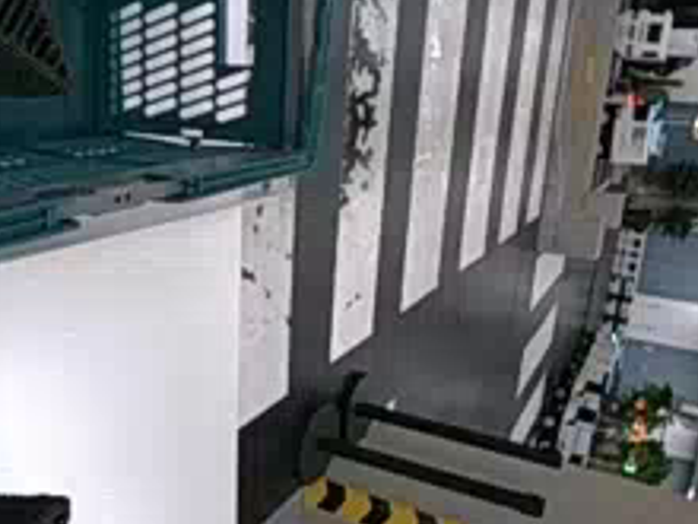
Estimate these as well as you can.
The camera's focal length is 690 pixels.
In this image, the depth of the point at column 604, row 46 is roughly 709 cm.
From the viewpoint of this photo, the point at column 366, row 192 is 273 cm away.
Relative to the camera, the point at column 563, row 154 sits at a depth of 646 cm.
